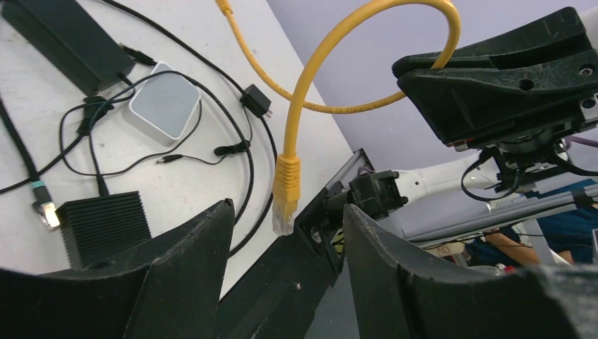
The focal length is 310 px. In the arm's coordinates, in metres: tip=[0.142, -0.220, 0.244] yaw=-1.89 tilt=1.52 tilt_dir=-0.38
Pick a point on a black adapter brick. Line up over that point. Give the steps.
Black adapter brick: at (104, 227)
Going straight down, the gripper lands at: (280, 210)
Offset right in the picture ≈ -0.019 m
Offset up in the picture ≈ 0.045 m (measured in the arm's xy plane; from this camera angle, the point appears below the landing spot)
Picture right, in the arm's axes = (cos(yaw), sin(yaw)) = (cos(-1.89), sin(-1.89)) = (-0.314, -0.949)
Picture up, in the arm's axes = (-sin(yaw), cos(yaw)) = (0.949, -0.314)
Move = offset right × picture right + offset up × picture up = -0.019 × (-0.314, -0.949) + 0.045 × (0.949, -0.314) = (0.049, 0.004) m
New position = tip + move = (0.142, -0.220) + (0.049, 0.004) = (0.191, -0.216) m
Distance to move = √(0.049² + 0.004²) = 0.049 m
Lined up before the move (within 0.02 m)? 0.049 ≥ 0.02, so no
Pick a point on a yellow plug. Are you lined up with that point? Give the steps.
Yellow plug: at (287, 173)
Going straight down, the gripper lands at: (280, 210)
Offset right in the picture ≈ -0.012 m (measured in the arm's xy plane; from this camera angle, the point appears right of the landing spot)
Offset up in the picture ≈ 0.010 m
Picture right, in the arm's axes = (cos(yaw), sin(yaw)) = (cos(-1.89), sin(-1.89)) = (-0.314, -0.949)
Picture up, in the arm's axes = (-sin(yaw), cos(yaw)) = (0.949, -0.314)
Move = offset right × picture right + offset up × picture up = -0.012 × (-0.314, -0.949) + 0.010 × (0.949, -0.314) = (0.013, 0.008) m
New position = tip + move = (0.142, -0.220) + (0.013, 0.008) = (0.155, -0.212) m
Distance to move = √(0.013² + 0.008²) = 0.015 m
Lined up (within 0.02 m)? 0.015 < 0.02, so yes
